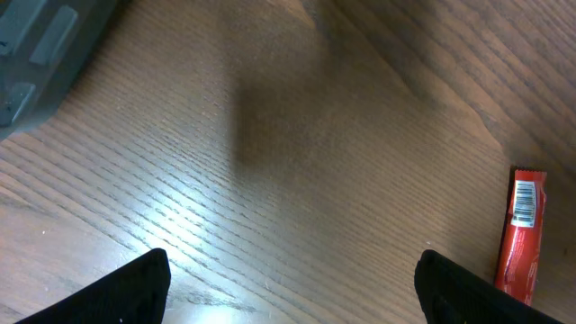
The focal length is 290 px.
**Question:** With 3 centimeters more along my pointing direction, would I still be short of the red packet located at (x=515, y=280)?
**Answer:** Yes

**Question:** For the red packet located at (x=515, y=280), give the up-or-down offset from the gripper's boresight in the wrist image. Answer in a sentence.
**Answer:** In the gripper frame, the vertical correction needed to align with the red packet located at (x=515, y=280) is 10.2 centimeters down.

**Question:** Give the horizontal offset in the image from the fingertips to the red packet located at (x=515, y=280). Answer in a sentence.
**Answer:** To be in line with the red packet located at (x=515, y=280), the fingertips should slide 16.9 centimeters to the right.

